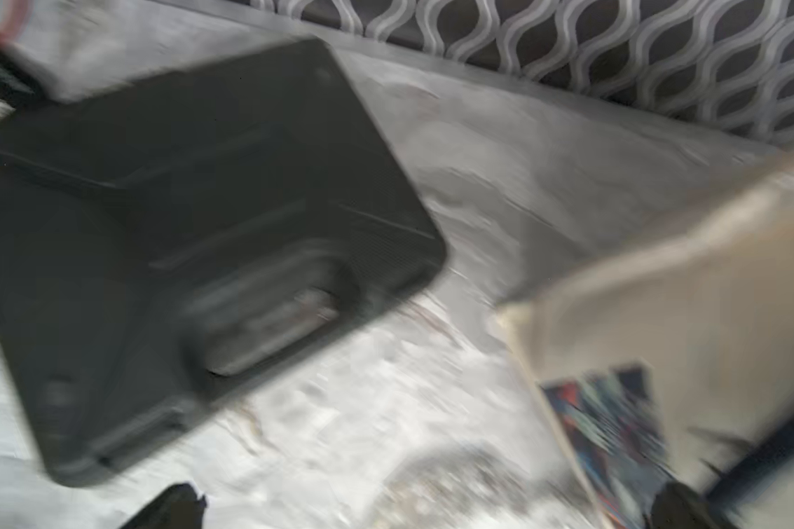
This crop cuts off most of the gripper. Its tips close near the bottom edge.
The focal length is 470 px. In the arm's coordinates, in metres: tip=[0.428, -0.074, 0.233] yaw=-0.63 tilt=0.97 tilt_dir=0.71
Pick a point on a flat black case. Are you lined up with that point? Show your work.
Flat black case: at (176, 231)
Going straight down, the gripper lands at: (320, 510)
Error right in the image ~ -0.095 m
Error up in the image ~ 0.127 m
Image right, in the arm's axes = (cos(yaw), sin(yaw)) = (cos(-0.63), sin(-0.63)) = (0.808, -0.589)
Image up, in the arm's axes = (-sin(yaw), cos(yaw)) = (0.589, 0.808)
Move = error right * image right + error up * image up = -0.095 * (0.808, -0.589) + 0.127 * (0.589, 0.808) = (-0.002, 0.159) m
Target = tip + move = (0.428, -0.074) + (-0.002, 0.159) = (0.426, 0.085) m
Length of the move = sqrt((-0.002)**2 + 0.159**2) = 0.159 m
Lined up (within 0.02 m)? 0.159 >= 0.02, so no
